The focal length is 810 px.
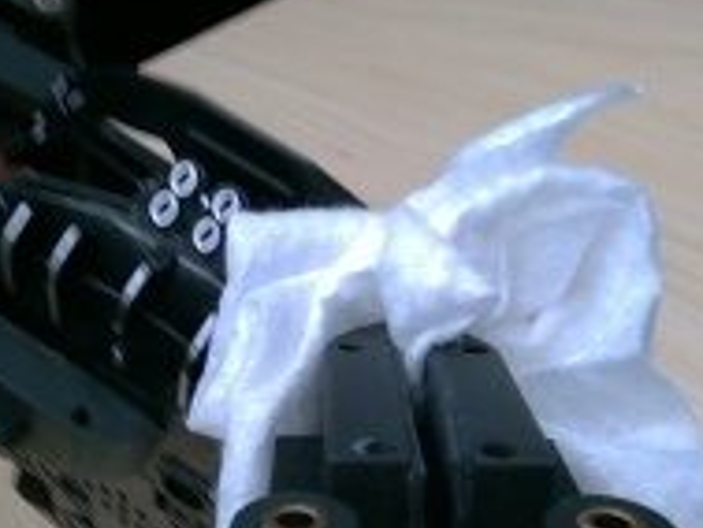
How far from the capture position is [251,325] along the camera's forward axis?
0.103 m

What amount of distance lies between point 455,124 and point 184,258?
29.4 centimetres

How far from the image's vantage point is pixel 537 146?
0.117m

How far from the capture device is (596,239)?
120 mm

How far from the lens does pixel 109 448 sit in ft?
0.384

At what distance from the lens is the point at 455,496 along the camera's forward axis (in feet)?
0.236

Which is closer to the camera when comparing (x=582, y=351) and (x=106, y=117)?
(x=582, y=351)

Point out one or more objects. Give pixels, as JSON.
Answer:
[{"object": "crumpled white wet wipe", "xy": [504, 291]}]

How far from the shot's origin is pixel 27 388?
116mm

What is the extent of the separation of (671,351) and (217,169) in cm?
17.7

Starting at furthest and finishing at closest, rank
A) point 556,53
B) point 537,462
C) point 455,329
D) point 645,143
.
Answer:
point 556,53, point 645,143, point 455,329, point 537,462

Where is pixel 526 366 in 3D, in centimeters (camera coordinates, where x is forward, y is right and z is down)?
(11.1, 2.4, 1.4)

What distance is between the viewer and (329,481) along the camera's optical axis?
72 mm

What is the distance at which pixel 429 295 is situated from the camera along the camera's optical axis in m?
0.101

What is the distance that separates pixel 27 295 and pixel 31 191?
16 mm

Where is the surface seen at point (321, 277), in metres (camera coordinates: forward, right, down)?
(0.104, -0.004, 0.002)

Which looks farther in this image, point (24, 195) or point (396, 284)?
point (24, 195)

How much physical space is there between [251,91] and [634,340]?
404 millimetres
